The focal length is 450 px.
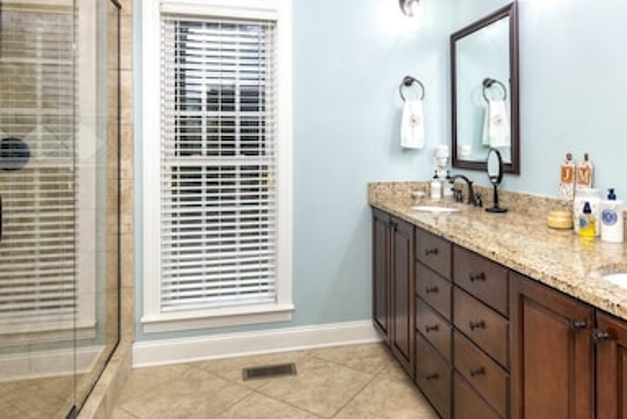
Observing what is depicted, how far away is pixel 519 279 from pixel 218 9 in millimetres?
2243

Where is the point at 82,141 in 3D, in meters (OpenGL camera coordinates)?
(-1.07, 0.33, -2.18)

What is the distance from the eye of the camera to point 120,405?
8.04 feet

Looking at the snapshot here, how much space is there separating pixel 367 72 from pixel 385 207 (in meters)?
0.89

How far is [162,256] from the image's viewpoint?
281 cm

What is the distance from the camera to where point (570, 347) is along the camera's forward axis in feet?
3.78

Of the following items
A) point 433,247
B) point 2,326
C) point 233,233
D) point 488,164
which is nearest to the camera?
point 2,326

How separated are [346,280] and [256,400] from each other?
90 cm

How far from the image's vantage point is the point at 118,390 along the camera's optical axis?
2.53m

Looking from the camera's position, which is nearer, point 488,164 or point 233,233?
point 488,164

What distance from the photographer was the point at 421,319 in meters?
2.23

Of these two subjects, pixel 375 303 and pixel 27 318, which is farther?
pixel 375 303

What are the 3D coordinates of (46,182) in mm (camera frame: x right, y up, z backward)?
(-1080, 125, -1930)

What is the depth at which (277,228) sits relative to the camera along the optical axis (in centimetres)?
288

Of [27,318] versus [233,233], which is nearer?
[27,318]

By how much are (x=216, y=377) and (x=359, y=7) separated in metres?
2.37

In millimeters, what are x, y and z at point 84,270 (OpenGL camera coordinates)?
(-1070, -270, -2275)

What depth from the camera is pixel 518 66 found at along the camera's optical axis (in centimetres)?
220

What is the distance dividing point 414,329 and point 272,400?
31.3 inches

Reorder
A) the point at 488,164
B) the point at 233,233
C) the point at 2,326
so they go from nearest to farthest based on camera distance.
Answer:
the point at 2,326 → the point at 488,164 → the point at 233,233

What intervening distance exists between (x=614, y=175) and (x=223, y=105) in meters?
2.11

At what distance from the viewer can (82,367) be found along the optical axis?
7.43 feet

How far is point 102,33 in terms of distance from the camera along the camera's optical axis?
2.34 m
